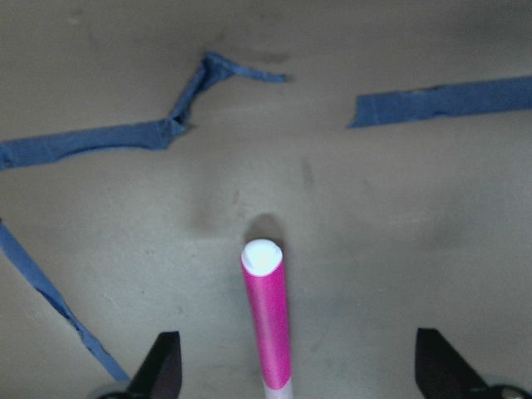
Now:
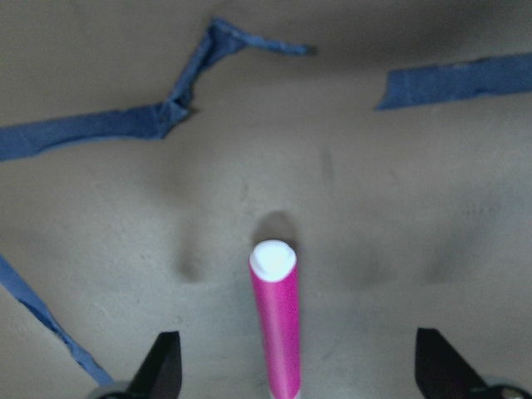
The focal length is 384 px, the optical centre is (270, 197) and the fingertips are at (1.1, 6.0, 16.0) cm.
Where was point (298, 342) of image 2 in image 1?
[287, 333]
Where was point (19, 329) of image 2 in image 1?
[36, 316]
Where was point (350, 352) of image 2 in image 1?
[336, 345]
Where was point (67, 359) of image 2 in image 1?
[78, 345]
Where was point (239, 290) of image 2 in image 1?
[233, 284]
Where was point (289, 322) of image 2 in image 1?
[278, 314]
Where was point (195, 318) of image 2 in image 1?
[194, 309]
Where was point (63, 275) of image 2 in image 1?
[76, 267]
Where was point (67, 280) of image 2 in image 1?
[80, 272]
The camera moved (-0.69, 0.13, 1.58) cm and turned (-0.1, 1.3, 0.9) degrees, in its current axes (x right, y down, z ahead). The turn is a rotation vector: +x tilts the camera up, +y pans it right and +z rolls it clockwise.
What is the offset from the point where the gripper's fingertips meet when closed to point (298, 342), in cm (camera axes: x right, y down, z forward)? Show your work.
Same point in image 1: (287, 333)
Lens distortion: small
Corrected for the turn = (287, 333) rotated by (0.1, -1.3, -0.9) degrees = (280, 332)
Shift in x = 280 - 298 = -18 px
Pixels from centre = 280 - 270 = 10 px
Depth = (focal length * move right - pixels from centre * move ahead) / shift = (384 * (-0.69) - 10 * 1.58) / (-18) = (-264.96 - 15.8) / (-18) = -280.76 / (-18) = 15.6 cm
Right of the camera = (x - centre x) * depth / focal length = (298 - 270) * 15.6 / 384 = 1.1 cm
Down from the camera = (y - centre y) * depth / focal length = (342 - 197) * 15.6 / 384 = 5.9 cm
From the fingertips = (right, down, depth) - fingertips = (1.1, 5.9, 15.6) - (1.1, 6.0, 16.0) = (0.0, -0.1, -0.4) cm
Between the fingers? yes
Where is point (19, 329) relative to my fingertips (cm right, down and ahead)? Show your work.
Same point in image 1: (36, 316)
Lens distortion: small
Corrected for the turn = (36, 316) rotated by (0.1, -1.3, -0.9) degrees = (26, 321)
Shift in y = 321 - 329 = -8 px, too small to triangulate
Estimated depth ≈ 16.6 cm
Right of the camera = (x - centre x) * depth / focal length = (19 - 270) * 16.6 / 384 = -10.9 cm
Down from the camera = (y - centre y) * depth / focal length = (329 - 197) * 16.6 / 384 = 5.7 cm
From the fingertips = (right, down, depth) - fingertips = (-10.9, 5.7, 16.6) - (1.1, 6.0, 16.0) = (-12.0, -0.3, 0.6) cm
Between the fingers? no
